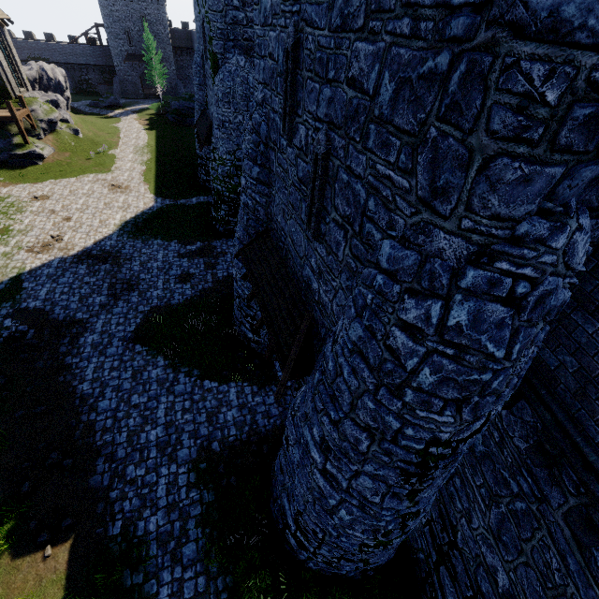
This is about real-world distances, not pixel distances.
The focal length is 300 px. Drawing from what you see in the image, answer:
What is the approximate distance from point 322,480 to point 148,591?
21.1 ft

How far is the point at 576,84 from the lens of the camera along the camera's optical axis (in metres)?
2.19

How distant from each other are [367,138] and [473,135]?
1.85 metres

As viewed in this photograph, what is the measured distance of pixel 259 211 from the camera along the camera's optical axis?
1039 centimetres

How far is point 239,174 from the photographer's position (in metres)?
19.9

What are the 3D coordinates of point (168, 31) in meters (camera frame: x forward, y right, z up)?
(51.69, -22.53, 46.28)

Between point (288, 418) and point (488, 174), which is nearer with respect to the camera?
point (488, 174)

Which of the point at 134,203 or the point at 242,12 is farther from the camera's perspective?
the point at 134,203

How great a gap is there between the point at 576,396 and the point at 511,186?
315 centimetres

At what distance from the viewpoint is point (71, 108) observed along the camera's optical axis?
4272 cm

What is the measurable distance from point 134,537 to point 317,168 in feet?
37.2

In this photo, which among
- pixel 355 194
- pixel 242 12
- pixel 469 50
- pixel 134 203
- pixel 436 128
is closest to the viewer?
pixel 469 50

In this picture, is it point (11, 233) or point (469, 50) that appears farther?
point (11, 233)

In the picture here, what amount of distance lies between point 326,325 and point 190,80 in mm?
71585

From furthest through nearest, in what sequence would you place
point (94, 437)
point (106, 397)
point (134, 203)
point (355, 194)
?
1. point (134, 203)
2. point (106, 397)
3. point (94, 437)
4. point (355, 194)

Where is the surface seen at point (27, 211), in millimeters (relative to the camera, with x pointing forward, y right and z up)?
(21453, -19475, 6335)

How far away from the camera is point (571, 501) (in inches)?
176

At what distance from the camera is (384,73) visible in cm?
375

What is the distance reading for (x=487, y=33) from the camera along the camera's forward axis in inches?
98.0

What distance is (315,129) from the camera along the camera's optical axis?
19.1 feet

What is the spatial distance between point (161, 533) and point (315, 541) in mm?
4756

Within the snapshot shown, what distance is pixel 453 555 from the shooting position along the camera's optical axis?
7.21m

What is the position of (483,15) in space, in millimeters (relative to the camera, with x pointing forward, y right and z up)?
(2494, 1532, 2366)
